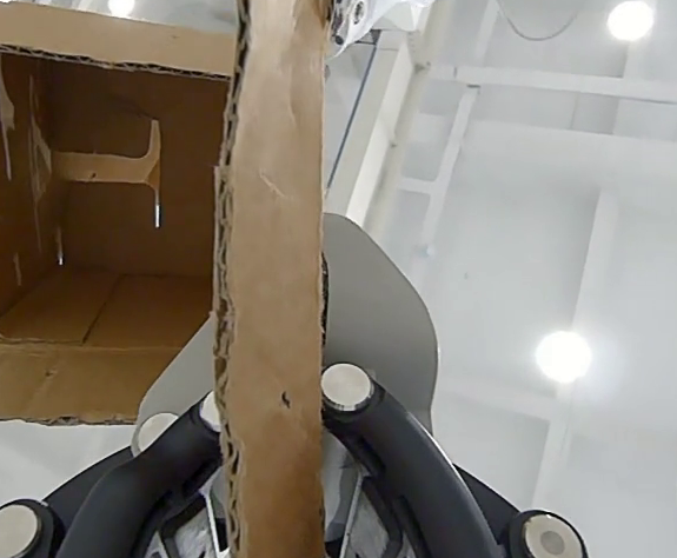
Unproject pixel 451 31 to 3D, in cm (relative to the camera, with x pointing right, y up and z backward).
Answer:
(77.1, 179.5, -404.8)

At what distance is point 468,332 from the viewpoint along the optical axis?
3.704 m

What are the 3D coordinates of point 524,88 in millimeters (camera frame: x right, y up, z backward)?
(1230, 1296, -3867)

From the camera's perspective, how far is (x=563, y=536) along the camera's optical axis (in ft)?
0.278

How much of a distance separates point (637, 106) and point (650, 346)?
154.1cm

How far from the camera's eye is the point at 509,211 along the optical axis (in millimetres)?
3760

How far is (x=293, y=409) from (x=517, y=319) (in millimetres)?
3710

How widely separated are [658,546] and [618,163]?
2.220 meters

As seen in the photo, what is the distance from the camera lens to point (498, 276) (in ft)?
12.162

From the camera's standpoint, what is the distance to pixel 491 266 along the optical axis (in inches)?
146.80

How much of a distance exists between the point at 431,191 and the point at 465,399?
4.528ft

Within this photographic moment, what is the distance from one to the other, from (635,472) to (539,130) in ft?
7.069

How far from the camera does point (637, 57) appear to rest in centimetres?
369.0

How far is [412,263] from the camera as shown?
3870 mm

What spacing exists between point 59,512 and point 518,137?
401.9 centimetres

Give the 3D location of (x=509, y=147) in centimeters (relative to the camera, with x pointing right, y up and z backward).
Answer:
(109.2, 87.0, -380.4)

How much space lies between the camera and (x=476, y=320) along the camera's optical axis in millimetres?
3699

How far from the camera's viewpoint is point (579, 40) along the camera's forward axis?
3.828m
